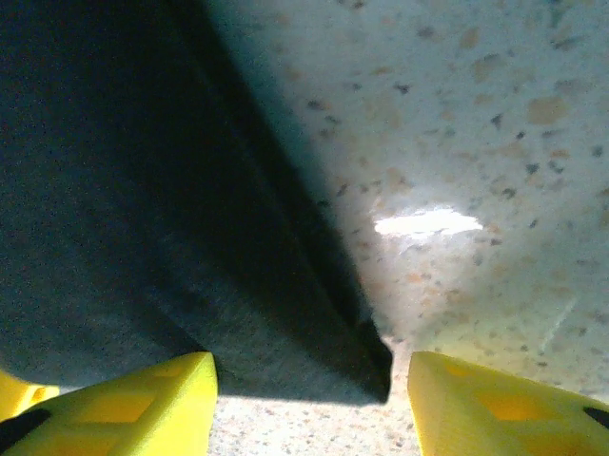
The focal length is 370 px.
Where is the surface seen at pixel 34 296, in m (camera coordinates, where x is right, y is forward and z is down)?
(-0.082, 0.111, 0.020)

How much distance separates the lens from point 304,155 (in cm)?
7.0

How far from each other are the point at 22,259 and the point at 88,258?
0.085ft

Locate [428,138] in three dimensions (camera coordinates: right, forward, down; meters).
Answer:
(0.020, 0.060, -0.015)

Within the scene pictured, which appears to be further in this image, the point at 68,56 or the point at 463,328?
the point at 463,328

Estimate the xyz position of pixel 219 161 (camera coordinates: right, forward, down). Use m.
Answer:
(-0.016, 0.067, -0.013)

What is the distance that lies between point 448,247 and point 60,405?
7.6cm

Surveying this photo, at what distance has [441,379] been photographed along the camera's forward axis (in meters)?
0.074

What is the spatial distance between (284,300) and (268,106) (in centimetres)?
3.9

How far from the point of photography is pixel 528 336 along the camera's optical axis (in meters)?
0.077

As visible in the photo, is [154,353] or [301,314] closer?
[301,314]

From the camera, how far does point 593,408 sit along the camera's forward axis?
0.203ft

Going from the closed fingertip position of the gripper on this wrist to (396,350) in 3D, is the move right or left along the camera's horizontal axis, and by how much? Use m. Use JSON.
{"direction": "right", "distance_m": 0.022}

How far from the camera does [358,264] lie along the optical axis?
3.25 inches

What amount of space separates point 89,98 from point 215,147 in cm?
2.4

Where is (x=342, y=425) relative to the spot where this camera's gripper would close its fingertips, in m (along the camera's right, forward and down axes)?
(0.012, 0.042, 0.036)

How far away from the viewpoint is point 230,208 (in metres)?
0.071

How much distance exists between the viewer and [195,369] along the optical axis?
0.080 meters

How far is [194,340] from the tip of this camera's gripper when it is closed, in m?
0.031

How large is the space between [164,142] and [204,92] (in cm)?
1.2

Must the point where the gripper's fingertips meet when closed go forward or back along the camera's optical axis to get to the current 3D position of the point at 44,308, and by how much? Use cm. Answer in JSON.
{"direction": "forward", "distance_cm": 2.1}

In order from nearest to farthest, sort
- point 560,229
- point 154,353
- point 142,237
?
point 560,229, point 142,237, point 154,353

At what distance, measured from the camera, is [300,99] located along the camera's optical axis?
0.064 metres

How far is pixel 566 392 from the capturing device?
0.067m

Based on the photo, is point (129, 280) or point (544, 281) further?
point (129, 280)

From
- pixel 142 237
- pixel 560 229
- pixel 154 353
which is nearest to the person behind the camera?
pixel 560 229

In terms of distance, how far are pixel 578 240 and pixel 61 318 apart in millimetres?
134
